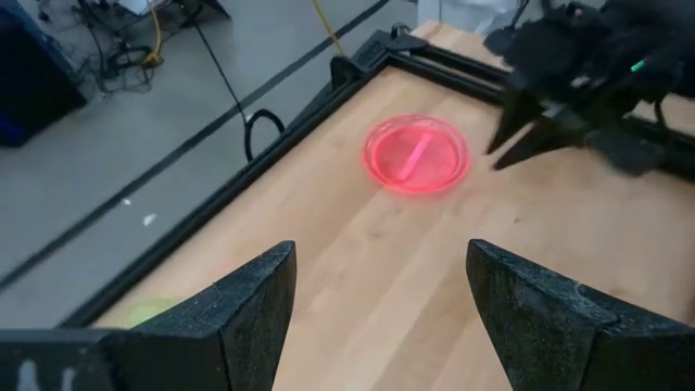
Question: Okay, the spot at pixel x=79, y=70 versus the spot at pixel x=125, y=151: which one's closer to the camera?
Answer: spot at pixel x=125, y=151

Question: Looking at this photo, is the spot at pixel x=670, y=368 or the spot at pixel x=103, y=248 farther from where the picture was taken?
Answer: spot at pixel x=103, y=248

Question: Please report the distance between the lens and the spot at pixel x=143, y=104. In m, please.
Answer: 1.98

Question: The spot at pixel x=388, y=147 is how far from the camera, in m?
Answer: 0.55

